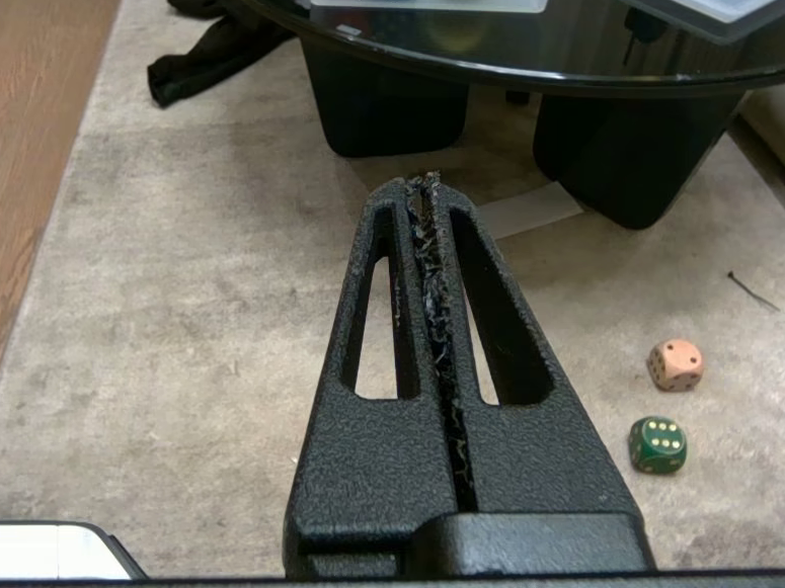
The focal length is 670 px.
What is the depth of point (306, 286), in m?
0.94
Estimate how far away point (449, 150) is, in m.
1.16
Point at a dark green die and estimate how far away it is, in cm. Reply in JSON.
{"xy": [659, 444], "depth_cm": 71.3}
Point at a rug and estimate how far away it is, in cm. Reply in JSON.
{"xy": [146, 419], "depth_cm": 79.6}
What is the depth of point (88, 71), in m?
1.37
